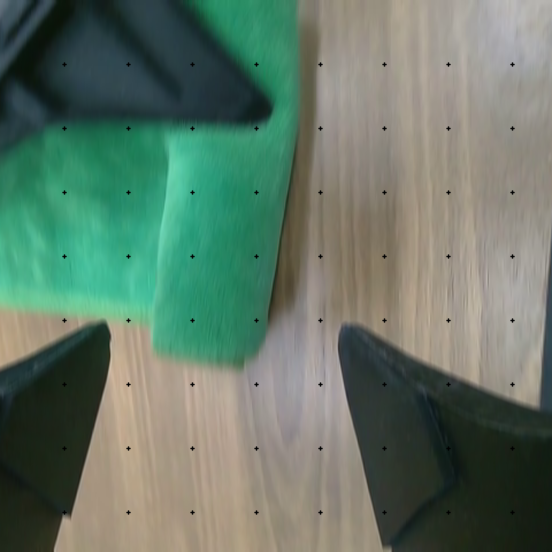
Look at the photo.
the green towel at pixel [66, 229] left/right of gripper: left
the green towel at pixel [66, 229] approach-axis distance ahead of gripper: 98mm
